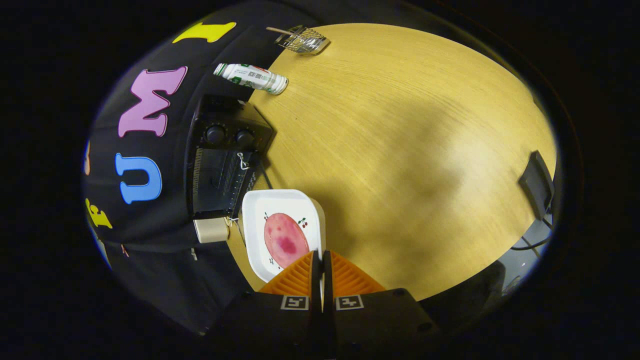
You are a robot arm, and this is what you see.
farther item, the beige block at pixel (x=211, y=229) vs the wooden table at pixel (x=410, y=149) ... beige block
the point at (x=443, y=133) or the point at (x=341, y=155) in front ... point at (x=443, y=133)
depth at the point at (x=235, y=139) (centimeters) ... 25
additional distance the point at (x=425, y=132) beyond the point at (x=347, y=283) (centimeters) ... 7
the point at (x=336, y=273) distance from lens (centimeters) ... 9
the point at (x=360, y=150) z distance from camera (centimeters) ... 19
